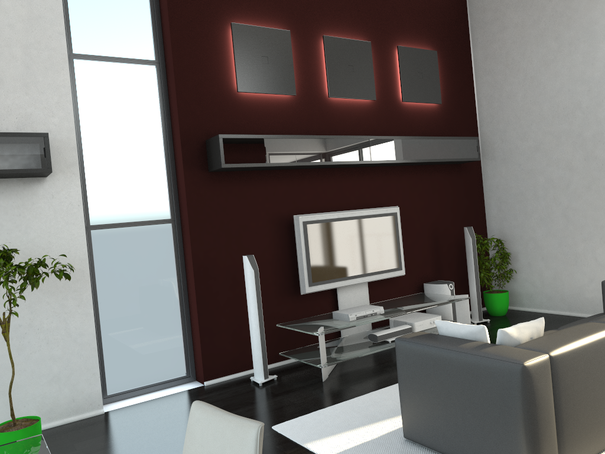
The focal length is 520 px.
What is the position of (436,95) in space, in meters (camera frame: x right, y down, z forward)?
(1.71, -1.67, 6.65)

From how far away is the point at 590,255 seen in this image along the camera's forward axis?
6.02m

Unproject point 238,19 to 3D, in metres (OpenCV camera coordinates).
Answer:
(-0.63, -2.06, 5.21)

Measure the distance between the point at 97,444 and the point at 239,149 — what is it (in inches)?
112

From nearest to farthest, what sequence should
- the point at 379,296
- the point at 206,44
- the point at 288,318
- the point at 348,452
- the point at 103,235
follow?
the point at 348,452, the point at 103,235, the point at 206,44, the point at 288,318, the point at 379,296

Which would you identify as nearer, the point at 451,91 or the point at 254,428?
the point at 254,428

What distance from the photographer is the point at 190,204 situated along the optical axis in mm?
4863

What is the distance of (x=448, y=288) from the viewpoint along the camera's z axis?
6166 mm

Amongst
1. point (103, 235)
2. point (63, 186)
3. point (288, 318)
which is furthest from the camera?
point (288, 318)

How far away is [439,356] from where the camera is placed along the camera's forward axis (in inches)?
116

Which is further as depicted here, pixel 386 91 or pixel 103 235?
pixel 386 91

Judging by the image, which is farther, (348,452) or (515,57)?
(515,57)

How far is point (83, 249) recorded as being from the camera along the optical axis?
4.34m

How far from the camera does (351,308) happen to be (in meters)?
5.32

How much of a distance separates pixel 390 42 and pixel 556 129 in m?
2.23

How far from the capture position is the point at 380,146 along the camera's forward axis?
18.9ft

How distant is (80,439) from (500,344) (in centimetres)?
302

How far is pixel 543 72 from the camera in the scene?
6299 millimetres

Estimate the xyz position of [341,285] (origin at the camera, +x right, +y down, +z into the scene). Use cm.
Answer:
(41, 62, 554)

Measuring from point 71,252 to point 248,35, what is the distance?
8.77 feet

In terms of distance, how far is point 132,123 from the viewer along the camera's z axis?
4.81 m

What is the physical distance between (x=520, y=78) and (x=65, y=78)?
5235 millimetres

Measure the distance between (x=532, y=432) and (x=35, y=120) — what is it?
408 cm
